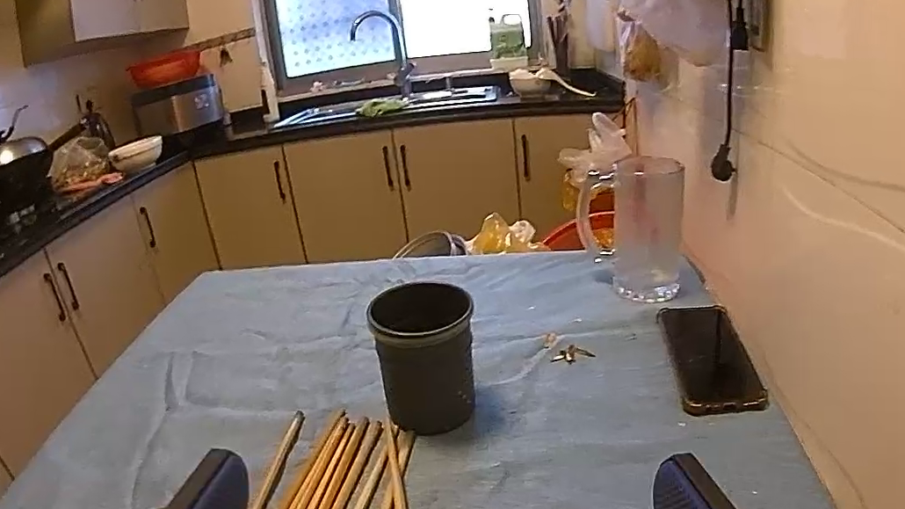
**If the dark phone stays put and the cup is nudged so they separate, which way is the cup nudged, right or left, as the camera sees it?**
left

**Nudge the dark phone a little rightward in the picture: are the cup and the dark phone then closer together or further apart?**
further apart

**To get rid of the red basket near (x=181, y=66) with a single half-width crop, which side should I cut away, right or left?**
left

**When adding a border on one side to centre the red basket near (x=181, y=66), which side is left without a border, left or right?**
right

